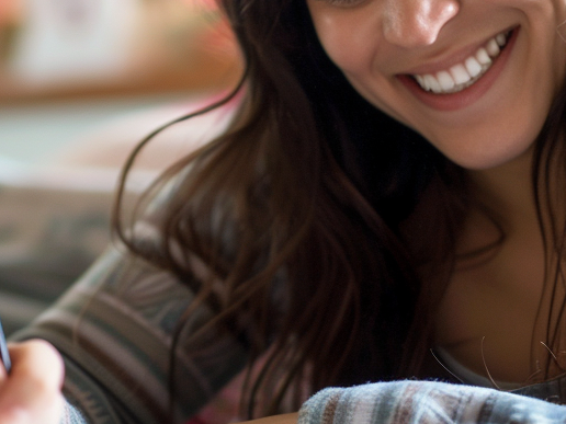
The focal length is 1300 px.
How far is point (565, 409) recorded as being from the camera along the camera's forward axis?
0.64 meters

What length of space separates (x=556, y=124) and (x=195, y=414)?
1.16 feet

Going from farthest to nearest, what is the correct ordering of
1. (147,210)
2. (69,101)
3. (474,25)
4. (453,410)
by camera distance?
(69,101), (147,210), (474,25), (453,410)

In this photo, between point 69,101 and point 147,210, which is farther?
point 69,101

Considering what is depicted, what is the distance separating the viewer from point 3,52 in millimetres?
2602

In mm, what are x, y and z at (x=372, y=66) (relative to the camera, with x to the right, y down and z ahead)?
(63, -103, 921)

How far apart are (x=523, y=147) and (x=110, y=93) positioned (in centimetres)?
143

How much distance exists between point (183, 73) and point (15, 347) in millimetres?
1469

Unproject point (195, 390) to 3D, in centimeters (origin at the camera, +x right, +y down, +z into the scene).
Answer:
(-7, 14, 100)

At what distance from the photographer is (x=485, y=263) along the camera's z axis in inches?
40.0

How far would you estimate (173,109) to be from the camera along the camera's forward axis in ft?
5.20

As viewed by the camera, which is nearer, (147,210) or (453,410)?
(453,410)

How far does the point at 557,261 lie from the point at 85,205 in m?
0.55

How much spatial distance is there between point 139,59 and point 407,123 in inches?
55.2

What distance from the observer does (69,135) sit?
2350 mm

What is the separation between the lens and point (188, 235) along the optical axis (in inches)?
40.3

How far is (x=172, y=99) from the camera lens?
2092mm

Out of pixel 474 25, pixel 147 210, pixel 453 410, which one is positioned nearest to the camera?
pixel 453 410

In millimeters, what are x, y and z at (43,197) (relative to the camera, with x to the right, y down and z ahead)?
(-250, -15, 1351)

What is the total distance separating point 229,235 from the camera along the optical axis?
1.04 metres

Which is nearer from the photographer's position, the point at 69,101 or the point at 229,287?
the point at 229,287

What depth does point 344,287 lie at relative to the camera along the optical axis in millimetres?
989

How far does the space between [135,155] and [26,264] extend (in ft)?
1.02
